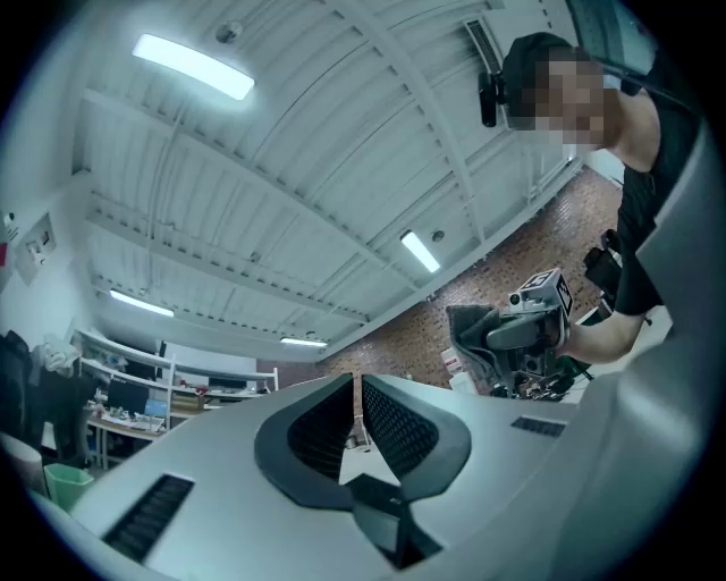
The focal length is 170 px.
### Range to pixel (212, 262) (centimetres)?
approximately 180.3 centimetres

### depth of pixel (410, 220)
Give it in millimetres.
approximately 2085 millimetres

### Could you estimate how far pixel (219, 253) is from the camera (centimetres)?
approximately 174.1 centimetres

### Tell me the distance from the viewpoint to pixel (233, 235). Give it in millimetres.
approximately 1615 millimetres

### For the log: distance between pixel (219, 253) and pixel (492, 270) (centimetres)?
approximately 402.9 centimetres

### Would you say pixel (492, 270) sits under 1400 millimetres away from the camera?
no

